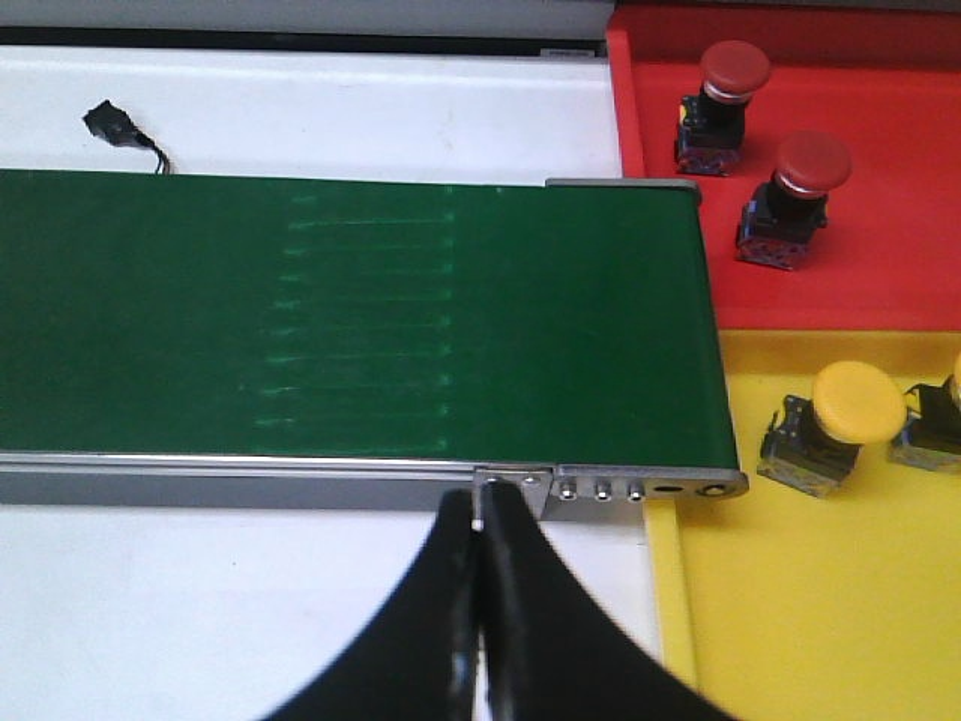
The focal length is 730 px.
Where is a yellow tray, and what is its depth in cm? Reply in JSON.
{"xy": [805, 607], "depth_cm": 33.6}
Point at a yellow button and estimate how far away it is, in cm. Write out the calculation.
Position in the image: (859, 404)
Edge pixels: (813, 402), (904, 402)
Size in pixels = 904 - 813 = 91 px
True size ~ 3.6 cm
Distance = focal length * true size / size in pixels = 730 * 3.6 / 91 = 28.9 cm
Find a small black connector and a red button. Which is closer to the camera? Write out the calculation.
Small black connector: at (108, 123), depth ~ 46.4 cm
Red button: at (736, 66), depth ~ 40.1 cm
Comparison: 40.1 < 46.4
Closer: red button
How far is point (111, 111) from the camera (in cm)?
46.7
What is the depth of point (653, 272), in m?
0.349
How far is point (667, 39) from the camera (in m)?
0.493
